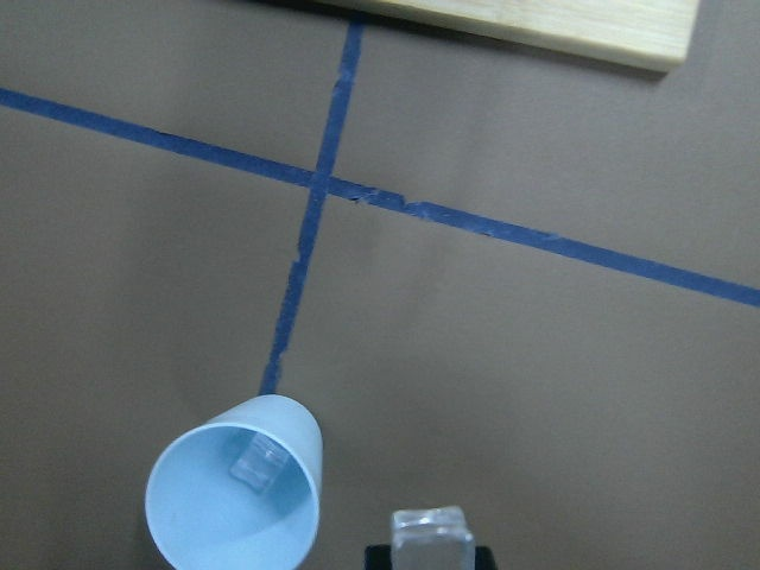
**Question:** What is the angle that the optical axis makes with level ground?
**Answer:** 85 deg

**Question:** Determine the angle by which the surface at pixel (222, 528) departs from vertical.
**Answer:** 7 deg

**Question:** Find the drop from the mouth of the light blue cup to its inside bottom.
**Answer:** 3 in

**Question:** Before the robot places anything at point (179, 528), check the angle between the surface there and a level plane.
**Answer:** 83 deg

